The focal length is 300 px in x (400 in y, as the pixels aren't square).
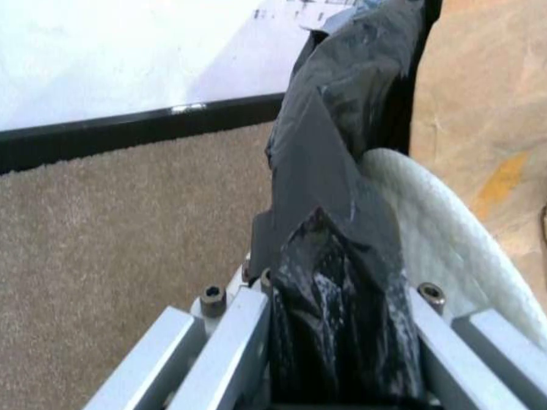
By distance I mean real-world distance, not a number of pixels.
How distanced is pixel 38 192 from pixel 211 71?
263mm

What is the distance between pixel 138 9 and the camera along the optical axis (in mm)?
341

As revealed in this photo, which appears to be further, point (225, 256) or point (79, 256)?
point (225, 256)

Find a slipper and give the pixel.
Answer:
(462, 239)

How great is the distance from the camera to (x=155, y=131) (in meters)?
0.462

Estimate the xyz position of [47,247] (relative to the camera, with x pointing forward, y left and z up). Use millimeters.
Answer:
(368, 283, -40)

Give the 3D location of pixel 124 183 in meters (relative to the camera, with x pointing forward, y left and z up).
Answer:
(0.436, 0.220, 0.024)

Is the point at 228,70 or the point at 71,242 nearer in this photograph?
the point at 71,242

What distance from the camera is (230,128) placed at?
545 mm

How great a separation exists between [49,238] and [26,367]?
0.378 ft

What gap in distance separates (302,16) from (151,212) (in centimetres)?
32.1

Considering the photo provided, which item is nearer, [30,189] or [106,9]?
[106,9]

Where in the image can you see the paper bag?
[499,110]

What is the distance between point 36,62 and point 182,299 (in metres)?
0.268

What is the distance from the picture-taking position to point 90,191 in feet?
1.355

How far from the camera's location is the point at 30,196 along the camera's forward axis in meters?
0.381

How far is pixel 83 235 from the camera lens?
1.275 ft

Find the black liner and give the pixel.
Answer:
(340, 233)

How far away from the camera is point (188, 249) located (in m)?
0.437

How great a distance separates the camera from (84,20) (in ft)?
1.055
